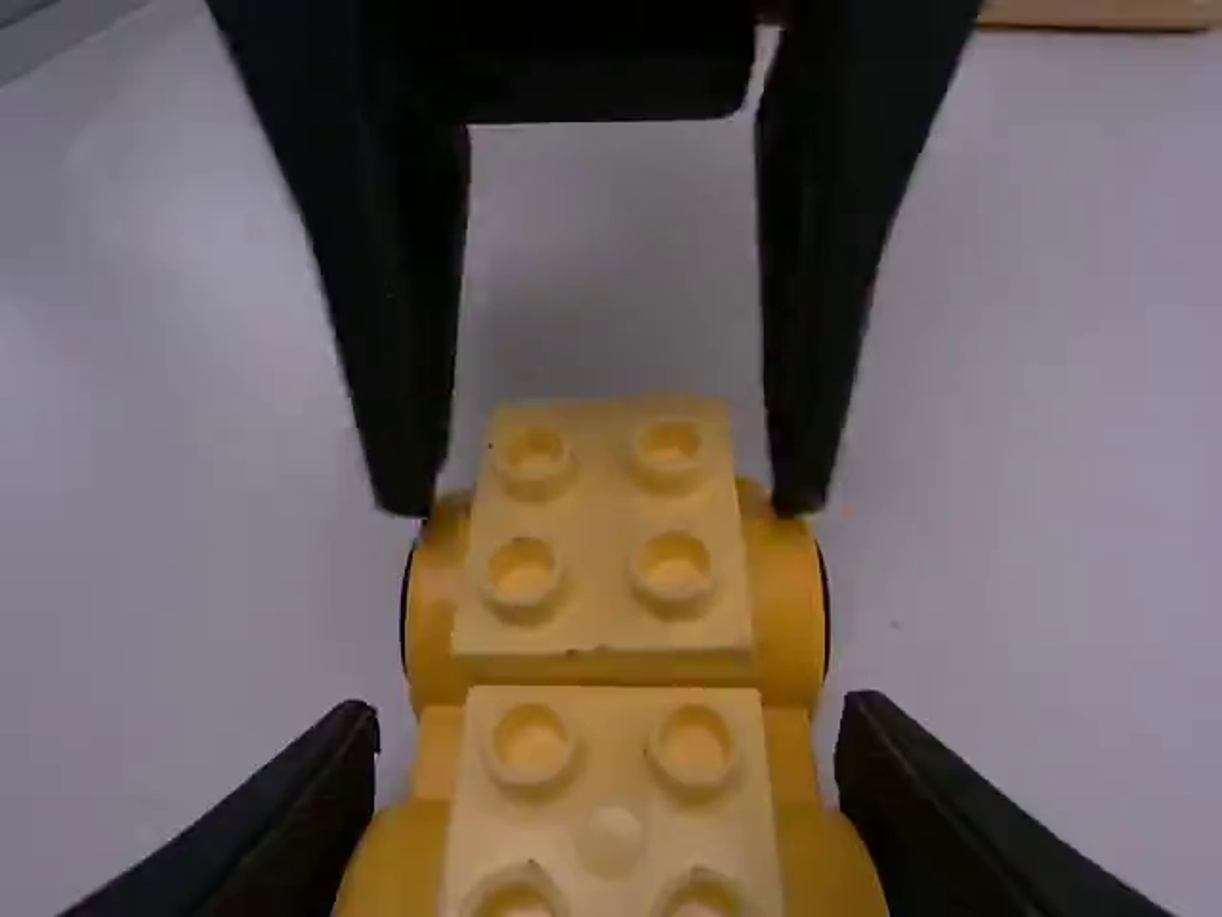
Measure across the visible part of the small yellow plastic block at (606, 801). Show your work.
True size ~ 3.1 cm
Opposite edges: (453, 801), (770, 801)
Size in the image = 770 - 453 = 317 px
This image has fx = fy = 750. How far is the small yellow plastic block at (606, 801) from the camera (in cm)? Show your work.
Distance = focal length * true size / size in the image = 750 * 3.1 / 317 = 7.3 cm
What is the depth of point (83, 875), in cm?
10.6
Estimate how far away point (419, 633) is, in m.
0.093
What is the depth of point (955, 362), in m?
0.177
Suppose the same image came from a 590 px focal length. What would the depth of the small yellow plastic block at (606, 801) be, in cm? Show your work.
Distance = focal length * true size / size in the image = 590 * 3.1 / 317 = 5.8 cm
